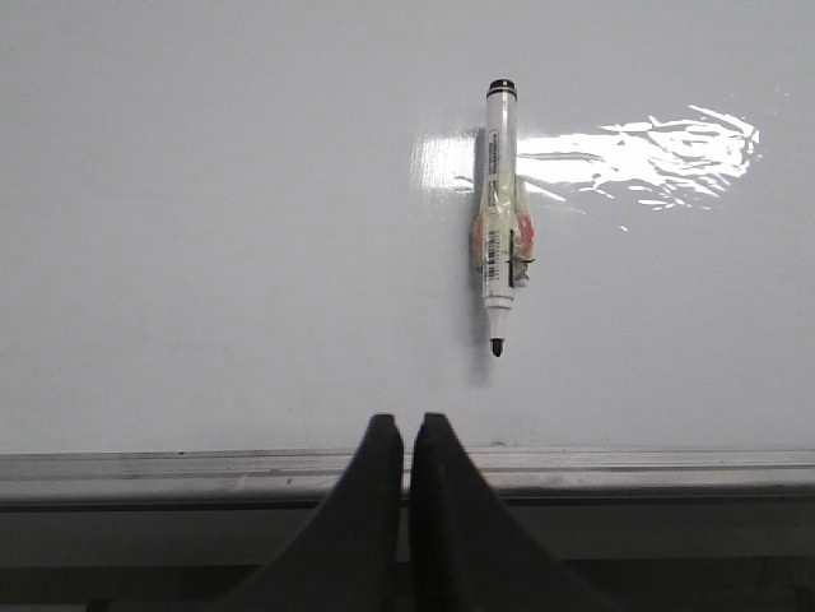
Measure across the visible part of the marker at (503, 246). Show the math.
Actual span ≈ 13.3 cm
Opposite edges: (503, 79), (503, 351)
Apparent span = 351 - 79 = 272 px
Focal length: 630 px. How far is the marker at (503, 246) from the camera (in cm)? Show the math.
Distance from the camera = focal length × actual span / apparent span = 630 × 13.3 / 272 = 30.8 cm
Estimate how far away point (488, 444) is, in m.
0.29
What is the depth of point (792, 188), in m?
0.33
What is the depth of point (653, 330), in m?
0.30
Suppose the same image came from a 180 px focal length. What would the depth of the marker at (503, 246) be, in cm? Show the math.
Distance from the camera = focal length × actual span / apparent span = 180 × 13.3 / 272 = 8.8 cm
